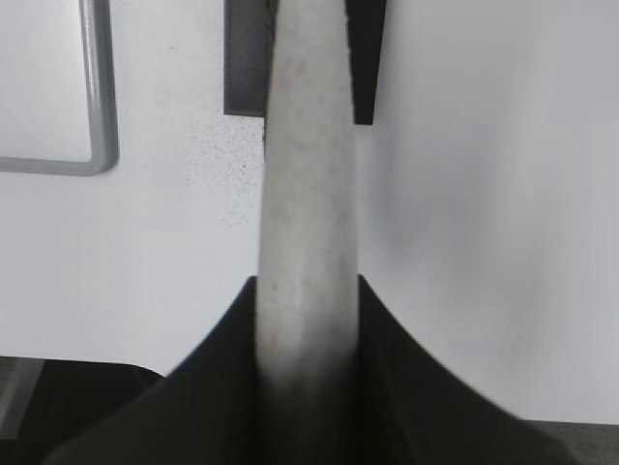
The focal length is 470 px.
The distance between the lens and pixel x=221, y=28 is 239 millimeters.
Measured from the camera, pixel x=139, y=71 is 245 millimeters away.
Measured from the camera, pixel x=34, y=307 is 289 millimeters away.
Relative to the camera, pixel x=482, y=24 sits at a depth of 239 millimeters.
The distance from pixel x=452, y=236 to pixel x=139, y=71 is 194 millimeters.
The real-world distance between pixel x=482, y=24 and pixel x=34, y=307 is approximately 299 millimeters.
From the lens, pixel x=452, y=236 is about 278 millimeters away.
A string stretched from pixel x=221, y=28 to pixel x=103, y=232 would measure 132 millimeters.
